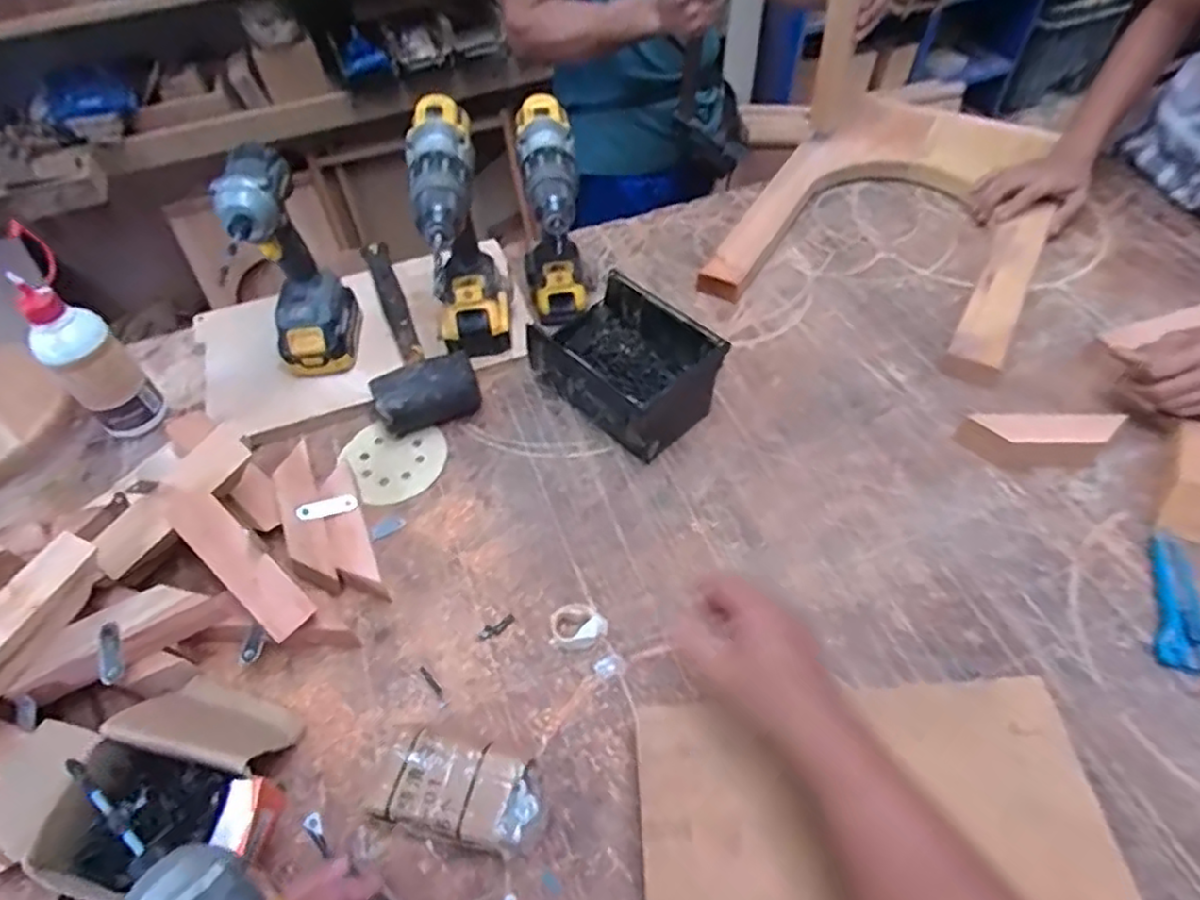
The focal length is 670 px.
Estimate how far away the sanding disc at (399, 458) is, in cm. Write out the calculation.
Opposite edges: (338, 458), (446, 458)
Physical size ~ 12.4 cm
Size in the image = 446 - 338 = 108 px
Depth = focal length * physical size / size in the image = 670 * 12.4 / 108 = 76.9 cm
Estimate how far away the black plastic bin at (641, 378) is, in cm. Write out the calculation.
Opposite edges: (531, 324), (677, 440)
Physical size ~ 21.3 cm
Size in the image = sqrt((677 - 531)**2 + (440 - 324)**2) = 186 px
Depth = focal length * physical size / size in the image = 670 * 21.3 / 186 = 76.7 cm
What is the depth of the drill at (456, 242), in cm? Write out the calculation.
Opposite edges: (428, 93), (487, 356)
Physical size ~ 29.6 cm
Size in the image = sqrt((487 - 428)**2 + (356 - 93)**2) = 270 px
Depth = focal length * physical size / size in the image = 670 * 29.6 / 270 = 73.5 cm
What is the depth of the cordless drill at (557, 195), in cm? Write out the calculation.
Opposite edges: (535, 93), (563, 324)
Physical size ~ 27.7 cm
Size in the image = sqrt((563 - 535)**2 + (324 - 93)**2) = 233 px
Depth = focal length * physical size / size in the image = 670 * 27.7 / 233 = 79.7 cm
